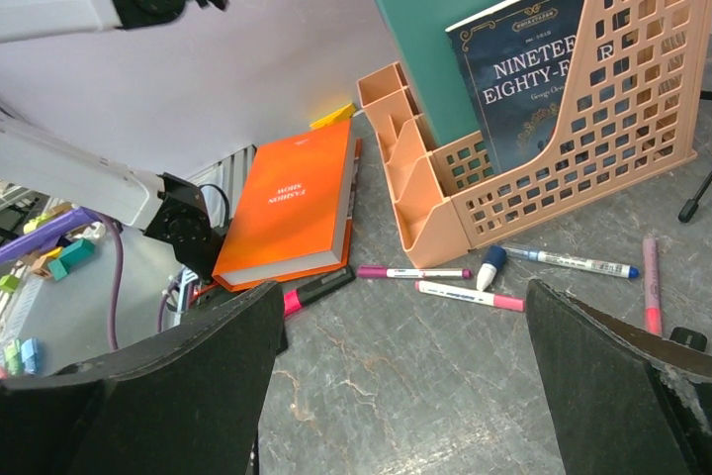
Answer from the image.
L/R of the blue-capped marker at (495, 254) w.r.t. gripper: Right.
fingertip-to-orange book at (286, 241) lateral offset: Left: 15 cm.
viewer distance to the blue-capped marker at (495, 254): 46 cm.
